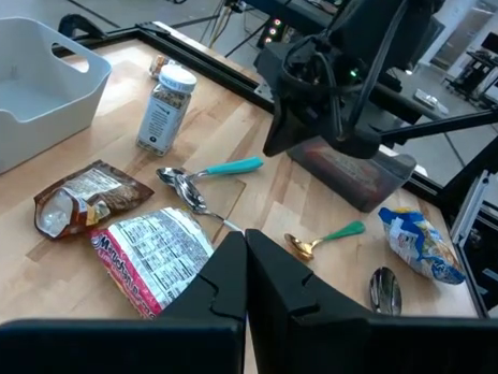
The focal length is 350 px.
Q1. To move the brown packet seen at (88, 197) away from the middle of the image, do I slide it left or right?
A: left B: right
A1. A: left

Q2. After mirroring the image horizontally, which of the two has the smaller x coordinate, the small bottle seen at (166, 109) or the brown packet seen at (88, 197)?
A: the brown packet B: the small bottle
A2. B: the small bottle

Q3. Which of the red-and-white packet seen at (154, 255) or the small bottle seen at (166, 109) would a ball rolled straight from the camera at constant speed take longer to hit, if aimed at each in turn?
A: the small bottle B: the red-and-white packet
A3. A: the small bottle

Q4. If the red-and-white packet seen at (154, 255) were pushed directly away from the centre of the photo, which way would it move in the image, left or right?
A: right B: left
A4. B: left

